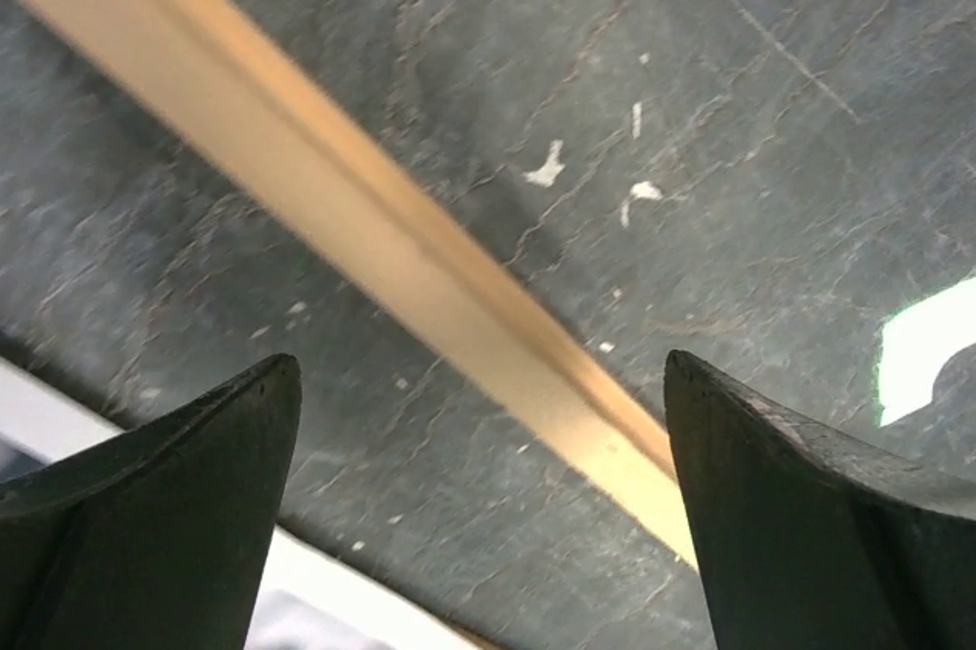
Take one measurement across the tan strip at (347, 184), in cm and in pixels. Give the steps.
True size ≈ 2.4 cm
Edges: (303, 238), (378, 149)
Size in pixels = √((378 - 303)² + (238 - 149)²) = 116 px
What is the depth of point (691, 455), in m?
0.129
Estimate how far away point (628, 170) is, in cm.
15.3
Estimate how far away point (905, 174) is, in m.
0.168
